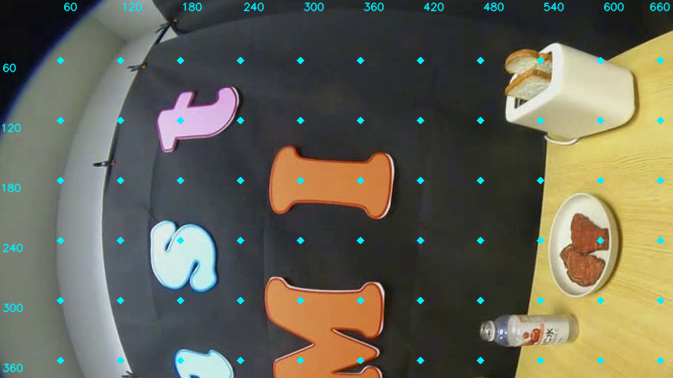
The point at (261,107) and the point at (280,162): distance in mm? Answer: roughly 183 mm
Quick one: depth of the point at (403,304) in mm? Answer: Close to 711 mm.
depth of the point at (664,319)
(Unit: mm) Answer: It's 220 mm away.
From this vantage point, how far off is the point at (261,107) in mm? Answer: Somewhere near 818 mm.
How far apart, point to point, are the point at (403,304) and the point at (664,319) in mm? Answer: Around 573 mm.
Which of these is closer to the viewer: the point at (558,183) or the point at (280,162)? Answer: Should be the point at (558,183).
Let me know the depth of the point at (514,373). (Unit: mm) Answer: Roughly 638 mm.
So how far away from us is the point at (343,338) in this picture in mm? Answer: Somewhere near 717 mm.
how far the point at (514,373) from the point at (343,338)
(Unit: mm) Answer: It comes to 489 mm.
